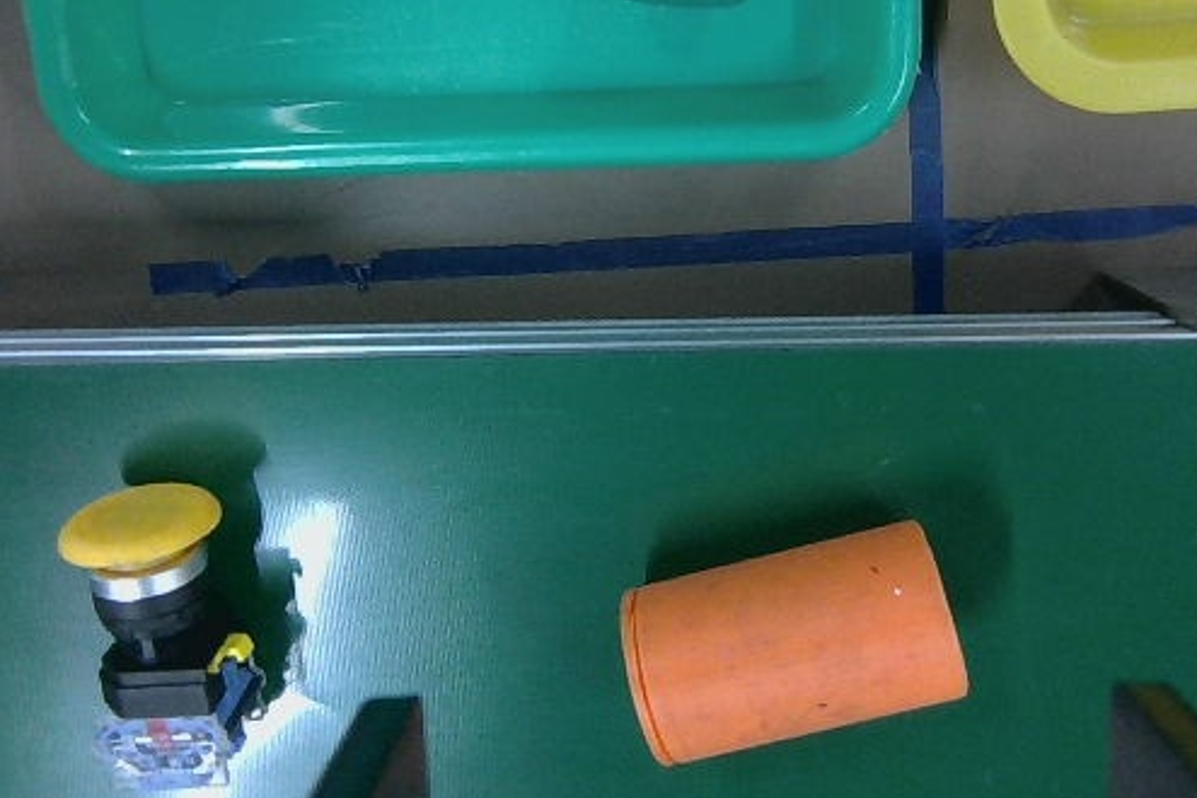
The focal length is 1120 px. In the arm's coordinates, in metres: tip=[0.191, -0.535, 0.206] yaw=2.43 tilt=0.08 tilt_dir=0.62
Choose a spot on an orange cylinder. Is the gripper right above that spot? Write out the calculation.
Orange cylinder: at (796, 639)
Where the gripper would land: (732, 426)
Error right in the image ~ 0.014 m
Error up in the image ~ -0.047 m
Image right, in the arm's axes = (cos(yaw), sin(yaw)) = (cos(2.43), sin(2.43)) = (-0.757, 0.653)
Image up, in the arm's axes = (-sin(yaw), cos(yaw)) = (-0.653, -0.757)
Move = error right * image right + error up * image up = 0.014 * (-0.757, 0.653) + (-0.047) * (-0.653, -0.757) = (0.020, 0.045) m
New position = tip + move = (0.191, -0.535) + (0.020, 0.045) = (0.211, -0.490) m
Distance to move = sqrt(0.020**2 + 0.045**2) = 0.049 m
Lined up (within 0.02 m)? 0.049 >= 0.02, so no
